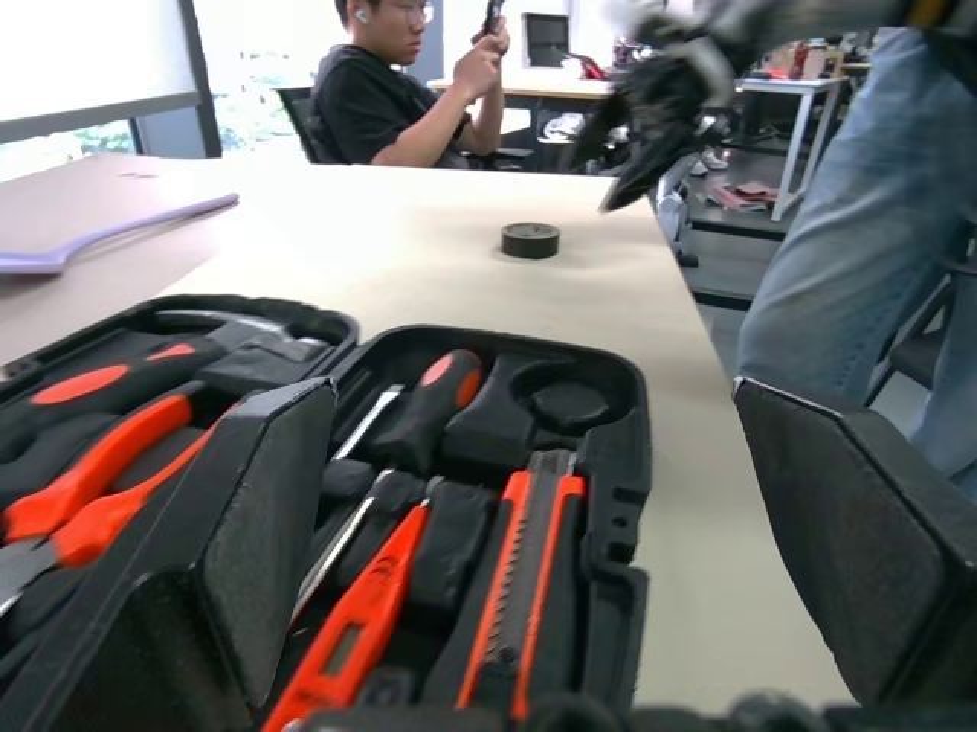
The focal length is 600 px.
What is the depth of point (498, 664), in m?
0.163
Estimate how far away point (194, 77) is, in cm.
118.0
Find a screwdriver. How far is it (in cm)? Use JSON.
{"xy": [351, 641], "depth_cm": 16.6}
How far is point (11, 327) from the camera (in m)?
0.357
